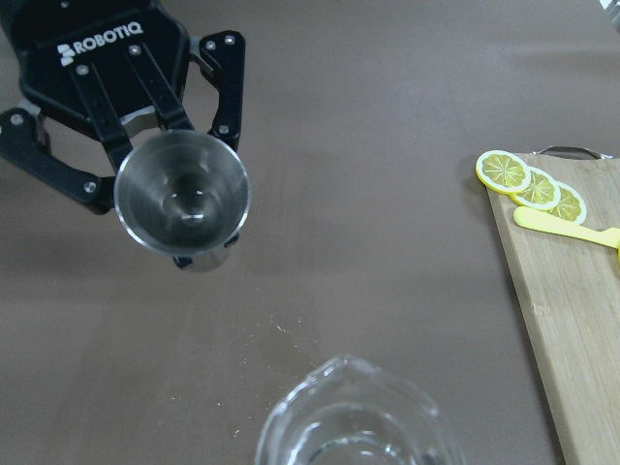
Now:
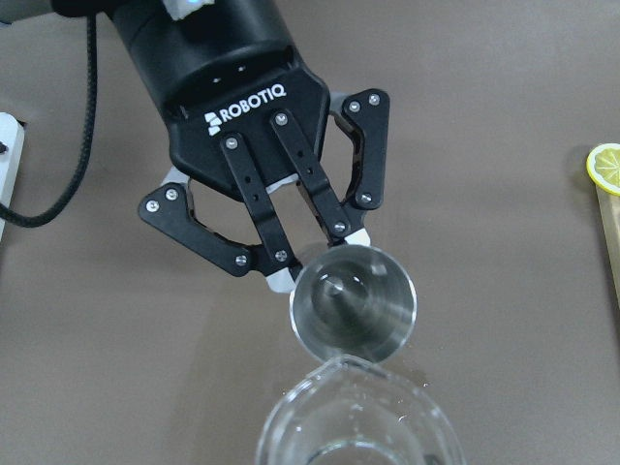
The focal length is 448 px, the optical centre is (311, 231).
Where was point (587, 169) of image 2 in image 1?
[476, 172]
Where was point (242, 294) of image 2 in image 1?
[137, 296]
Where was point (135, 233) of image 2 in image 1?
[22, 239]
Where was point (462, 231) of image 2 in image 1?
[365, 230]
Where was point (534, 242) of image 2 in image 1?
[433, 240]
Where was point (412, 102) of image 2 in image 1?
[314, 118]
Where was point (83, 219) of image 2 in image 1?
out of view
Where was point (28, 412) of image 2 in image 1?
out of view
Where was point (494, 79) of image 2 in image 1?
[390, 100]
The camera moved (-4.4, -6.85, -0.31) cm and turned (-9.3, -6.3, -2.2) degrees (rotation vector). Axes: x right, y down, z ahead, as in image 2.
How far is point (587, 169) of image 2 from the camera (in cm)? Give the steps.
Same point in image 1: (476, 172)
Lens distortion: small
Without the rotation = (476, 172) rotated by (9.3, 6.3, 2.2) degrees = (546, 99)
Disparity in y = 99 - 169 = -70 px
Pixels from centre = 99 - 231 = -132 px
Depth = (focal length · move down - pixels from centre · move ahead) / disparity = (448 · (-6.85) - (-132) · (-0.31)) / (-70) = (-3068.8 - 40.92) / (-70) = -3109.72 / (-70) = 44.4 cm
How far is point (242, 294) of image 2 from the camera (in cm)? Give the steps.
Same point in image 1: (137, 296)
Lens distortion: small
Without the rotation = (137, 296) rotated by (9.3, 6.3, 2.2) degrees = (192, 216)
Disparity in y = 216 - 294 = -78 px
Pixels from centre = 216 - 231 = -15 px
Depth = (focal length · move down - pixels from centre · move ahead) / disparity = (448 · (-6.85) - (-15) · (-0.31)) / (-78) = (-3068.8 - 4.65) / (-78) = -3073.45 / (-78) = 39.4 cm
